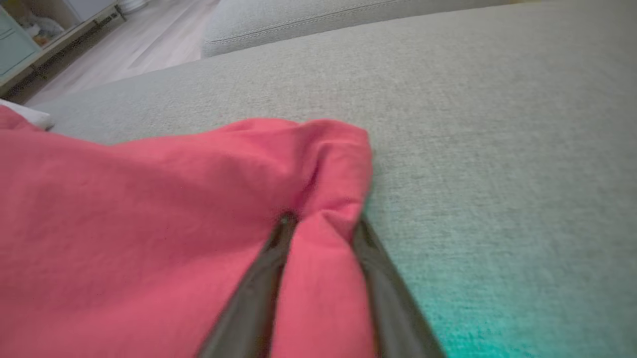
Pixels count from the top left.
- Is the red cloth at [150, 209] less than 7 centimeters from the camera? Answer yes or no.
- no
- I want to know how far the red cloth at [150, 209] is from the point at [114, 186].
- 1.7 centimeters
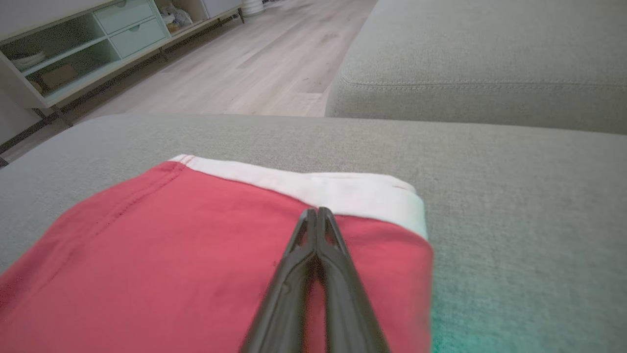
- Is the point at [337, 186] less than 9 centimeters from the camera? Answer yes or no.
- no
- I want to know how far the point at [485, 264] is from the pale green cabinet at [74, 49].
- 214.8 centimeters
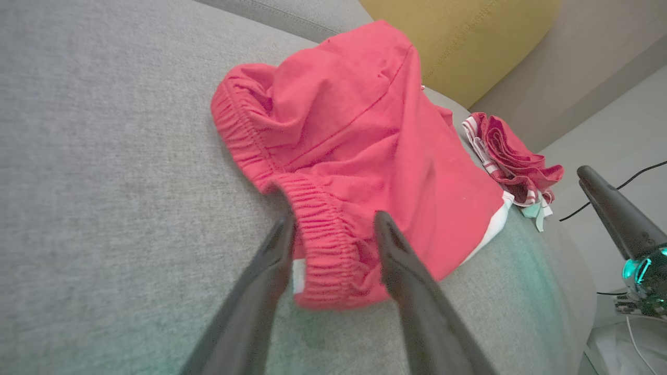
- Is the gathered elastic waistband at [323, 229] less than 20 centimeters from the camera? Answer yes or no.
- yes
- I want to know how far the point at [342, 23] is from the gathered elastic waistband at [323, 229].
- 56.0 centimeters
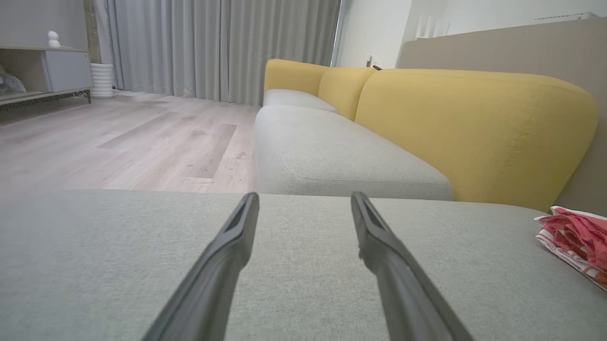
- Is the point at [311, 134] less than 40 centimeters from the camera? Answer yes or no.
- no
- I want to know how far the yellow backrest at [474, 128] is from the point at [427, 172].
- 20.3 centimeters
